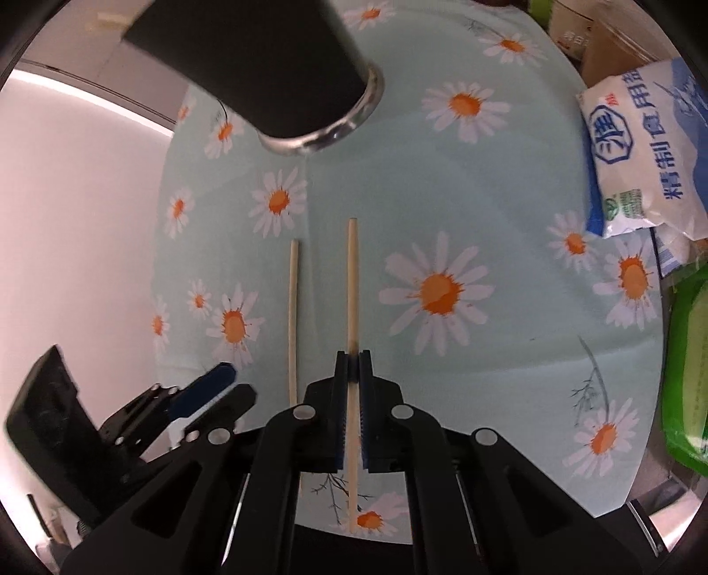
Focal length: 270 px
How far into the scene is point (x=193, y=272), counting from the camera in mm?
229 millimeters
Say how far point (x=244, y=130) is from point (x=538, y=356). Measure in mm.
304 millimeters
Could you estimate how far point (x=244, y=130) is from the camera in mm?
218 millimeters
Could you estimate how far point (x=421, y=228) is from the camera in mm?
154 millimeters
